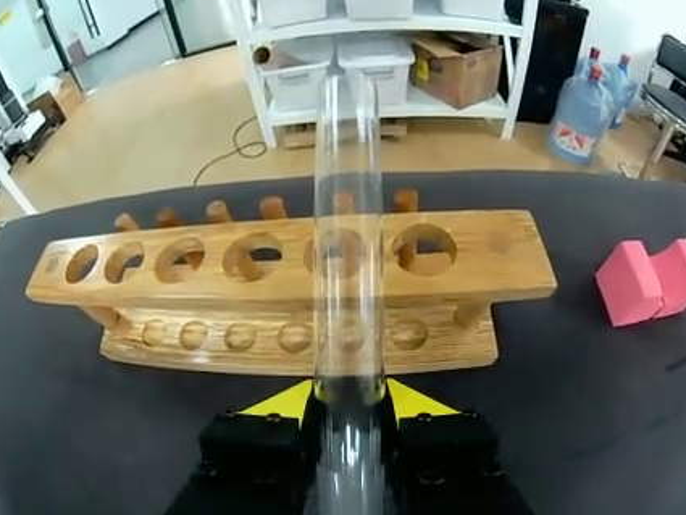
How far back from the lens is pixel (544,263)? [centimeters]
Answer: Approximately 10.2 centimeters.
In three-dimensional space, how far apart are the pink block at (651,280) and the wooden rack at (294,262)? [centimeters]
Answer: Approximately 20.0 centimeters.
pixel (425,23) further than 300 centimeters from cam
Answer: No.
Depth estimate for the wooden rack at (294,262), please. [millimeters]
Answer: Approximately 114 millimeters.
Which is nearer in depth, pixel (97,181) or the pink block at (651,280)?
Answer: The pink block at (651,280).
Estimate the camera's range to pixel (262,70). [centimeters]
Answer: Approximately 121.4 centimeters.
